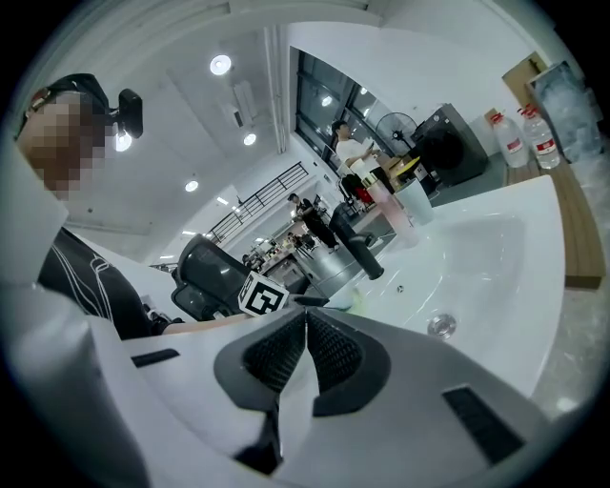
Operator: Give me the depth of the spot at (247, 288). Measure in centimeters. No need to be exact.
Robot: approx. 24 centimeters
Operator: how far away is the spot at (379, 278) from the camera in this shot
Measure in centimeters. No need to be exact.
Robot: approx. 32 centimeters
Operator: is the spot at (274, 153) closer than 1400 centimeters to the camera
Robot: yes
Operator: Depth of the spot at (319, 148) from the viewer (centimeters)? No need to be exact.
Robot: approx. 545 centimeters
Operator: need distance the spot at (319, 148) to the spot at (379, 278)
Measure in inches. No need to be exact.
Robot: approx. 255 inches
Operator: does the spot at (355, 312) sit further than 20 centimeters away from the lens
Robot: yes
